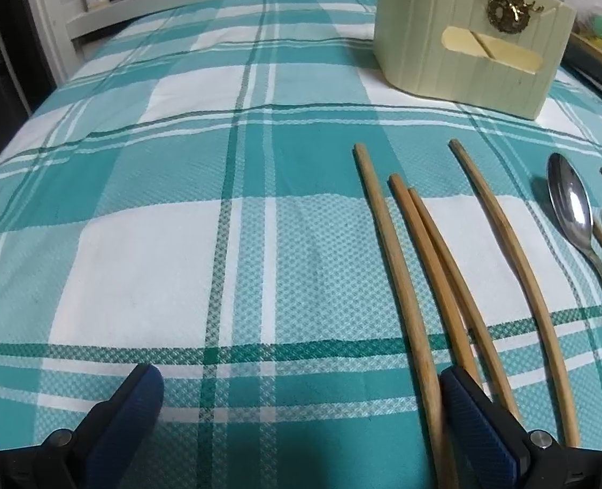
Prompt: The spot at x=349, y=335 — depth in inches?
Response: 4.6 inches

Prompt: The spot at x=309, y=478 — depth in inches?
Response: 3.3 inches

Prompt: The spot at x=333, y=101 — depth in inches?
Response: 8.8 inches

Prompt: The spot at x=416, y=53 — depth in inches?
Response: 8.3 inches

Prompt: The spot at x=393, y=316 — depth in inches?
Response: 4.8 inches

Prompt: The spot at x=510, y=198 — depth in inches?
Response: 6.5 inches

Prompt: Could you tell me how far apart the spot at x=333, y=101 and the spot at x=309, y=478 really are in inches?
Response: 8.8 inches

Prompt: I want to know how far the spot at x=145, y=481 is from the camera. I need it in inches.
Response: 3.2 inches

